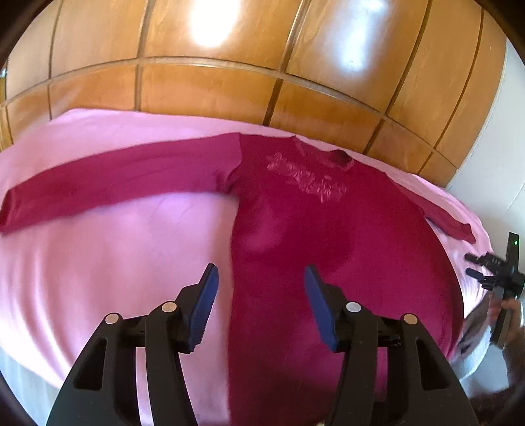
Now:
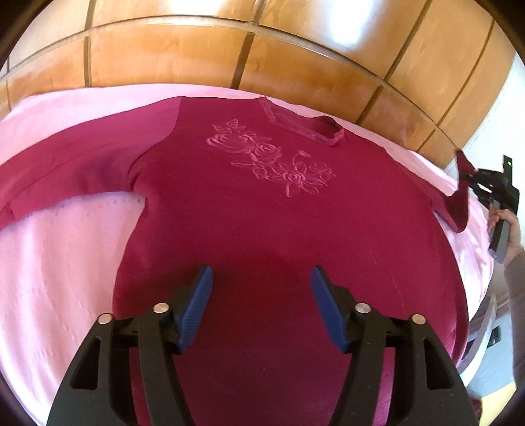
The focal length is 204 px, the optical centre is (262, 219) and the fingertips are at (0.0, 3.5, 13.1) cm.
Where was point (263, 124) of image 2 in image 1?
[298, 156]
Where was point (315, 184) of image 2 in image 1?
[338, 197]
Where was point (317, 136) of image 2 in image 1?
[335, 165]
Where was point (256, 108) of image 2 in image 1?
[291, 144]
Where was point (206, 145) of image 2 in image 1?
[268, 170]
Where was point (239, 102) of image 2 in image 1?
[279, 139]
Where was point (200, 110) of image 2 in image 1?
[254, 145]
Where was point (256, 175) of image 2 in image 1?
[302, 190]
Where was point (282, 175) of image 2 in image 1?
[317, 190]
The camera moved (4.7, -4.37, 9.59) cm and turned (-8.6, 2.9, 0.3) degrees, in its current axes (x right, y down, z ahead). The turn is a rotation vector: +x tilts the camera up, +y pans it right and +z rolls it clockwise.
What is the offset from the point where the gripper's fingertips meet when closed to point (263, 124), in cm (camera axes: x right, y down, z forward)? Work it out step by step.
In image 1: (298, 156)
Lens distortion: too large to triangulate
Depth ≈ 23.5 cm
Right of the camera ≈ 0.2 cm
Down from the camera ≈ -12.0 cm
Offset = (right, down, depth) - fingertips = (0.2, -12.0, 23.5) - (0.0, 3.5, 13.1) = (0.2, -15.5, 10.4) cm
If I closed now, would that point be between the fingertips? no
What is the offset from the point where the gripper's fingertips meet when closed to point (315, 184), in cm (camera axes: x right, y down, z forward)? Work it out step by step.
In image 1: (338, 197)
Lens distortion: too large to triangulate
Depth ≈ 19.1 cm
Right of the camera ≈ 5.2 cm
Down from the camera ≈ -3.4 cm
Offset = (right, down, depth) - fingertips = (5.2, -3.4, 19.1) - (0.0, 3.5, 13.1) = (5.2, -6.9, 6.0) cm
If I closed now, would that point be between the fingertips? no
